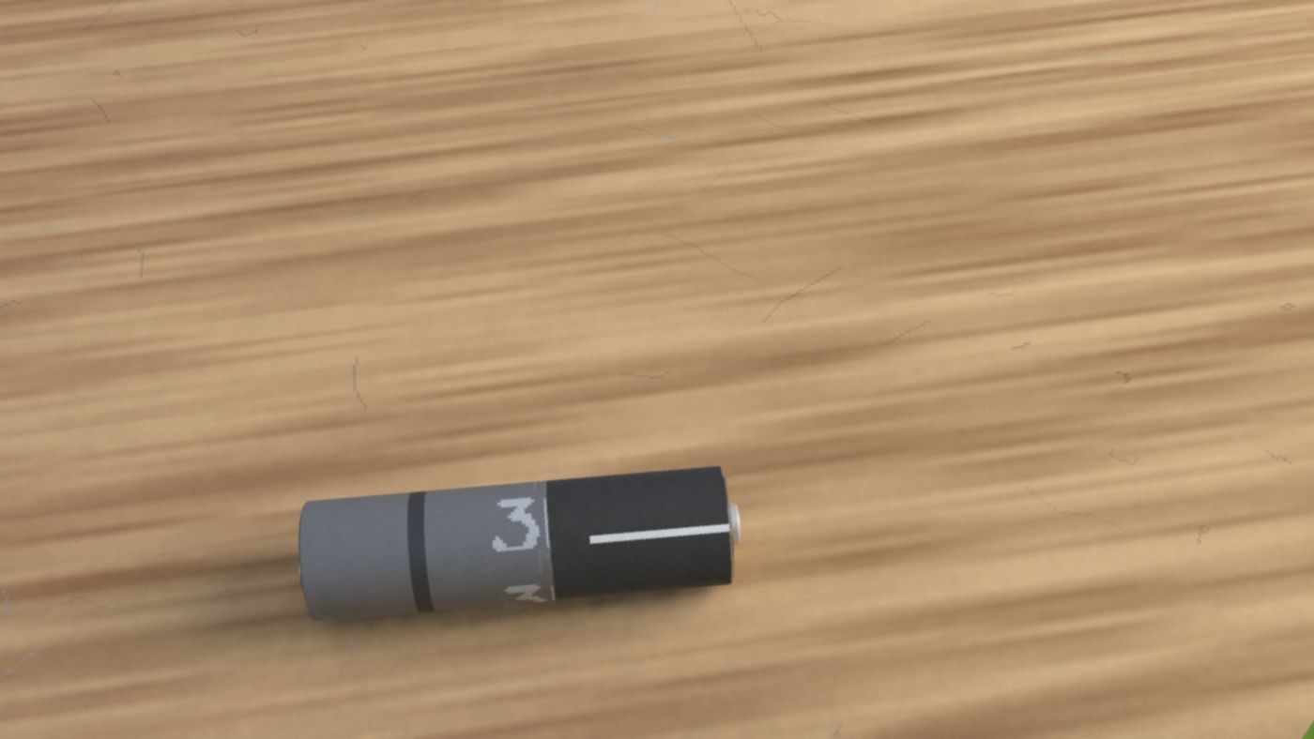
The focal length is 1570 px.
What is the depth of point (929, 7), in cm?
26.3
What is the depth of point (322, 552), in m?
0.179
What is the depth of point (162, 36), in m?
0.262
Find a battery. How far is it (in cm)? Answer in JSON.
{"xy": [516, 543], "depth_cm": 18.0}
